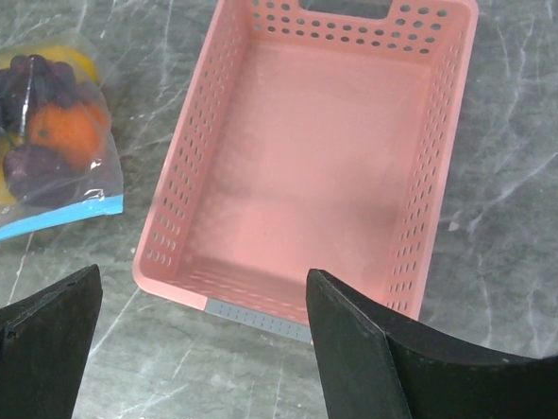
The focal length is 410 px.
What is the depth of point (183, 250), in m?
0.40
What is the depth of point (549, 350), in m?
0.33
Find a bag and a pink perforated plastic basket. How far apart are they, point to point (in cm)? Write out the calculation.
Bag: pixel (2, 170), depth: about 35.6 cm
Pink perforated plastic basket: pixel (302, 183), depth: about 39.4 cm
Difference across the image: about 27.0 cm
Depth difference = 39.4 - 35.6 = 3.8 cm
Total distance = sqrt(difference across the image^2 + depth difference^2) = sqrt(27.0^2 + 3.8^2) = 27.3 cm
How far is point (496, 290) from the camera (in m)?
0.35
